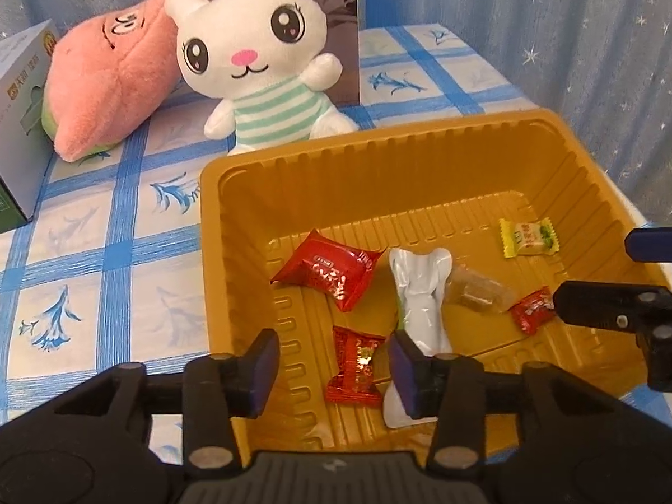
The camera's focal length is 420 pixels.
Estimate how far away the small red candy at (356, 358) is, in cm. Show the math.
Physical span ≈ 4.3 cm
Edge pixels: (352, 404), (359, 332)
Span in the image = sqrt((359 - 352)^2 + (404 - 332)^2) = 72 px
Distance from the camera = focal length * physical span / span in the image = 420 * 4.3 / 72 = 25.1 cm
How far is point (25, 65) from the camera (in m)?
0.347
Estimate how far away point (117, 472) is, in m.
0.052
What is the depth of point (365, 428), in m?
0.229
